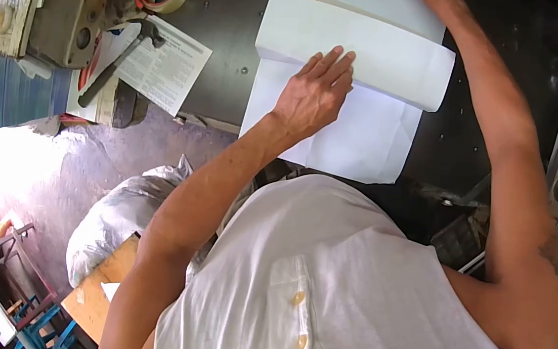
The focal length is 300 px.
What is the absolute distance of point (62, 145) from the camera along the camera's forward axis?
5.418 feet

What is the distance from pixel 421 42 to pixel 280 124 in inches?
10.71

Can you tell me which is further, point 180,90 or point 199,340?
point 180,90

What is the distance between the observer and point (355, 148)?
1.858 feet

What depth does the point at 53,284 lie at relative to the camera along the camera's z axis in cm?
185.5

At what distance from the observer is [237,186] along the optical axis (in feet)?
1.325

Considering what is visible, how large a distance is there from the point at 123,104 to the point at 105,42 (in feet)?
0.503

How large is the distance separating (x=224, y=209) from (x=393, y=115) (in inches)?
13.80

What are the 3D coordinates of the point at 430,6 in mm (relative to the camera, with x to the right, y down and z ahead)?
(241, -268, 388)

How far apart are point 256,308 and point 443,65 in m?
0.447

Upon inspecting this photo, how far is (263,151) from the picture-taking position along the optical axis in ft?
1.364

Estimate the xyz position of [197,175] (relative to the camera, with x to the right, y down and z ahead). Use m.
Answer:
(-0.107, 0.002, 0.392)

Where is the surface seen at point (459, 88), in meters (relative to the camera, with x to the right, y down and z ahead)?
(0.348, -0.164, 0.496)

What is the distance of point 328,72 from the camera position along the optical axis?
0.412m

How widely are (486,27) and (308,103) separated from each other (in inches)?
17.06

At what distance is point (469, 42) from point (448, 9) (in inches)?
2.53

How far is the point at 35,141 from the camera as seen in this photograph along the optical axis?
1678 millimetres

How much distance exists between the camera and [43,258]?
1.940 metres

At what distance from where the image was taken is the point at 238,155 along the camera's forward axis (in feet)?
1.328
